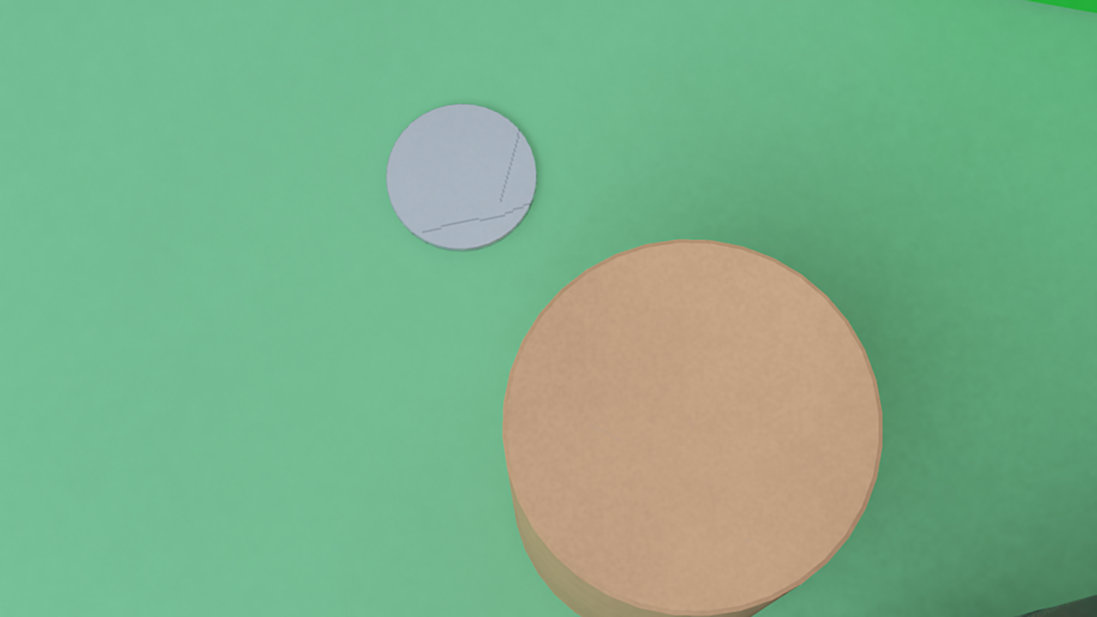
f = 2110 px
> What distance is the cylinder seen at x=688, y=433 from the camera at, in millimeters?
269 millimetres.
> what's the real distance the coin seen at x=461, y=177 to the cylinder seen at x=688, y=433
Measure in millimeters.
92 millimetres.
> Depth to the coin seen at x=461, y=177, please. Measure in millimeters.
347 millimetres.
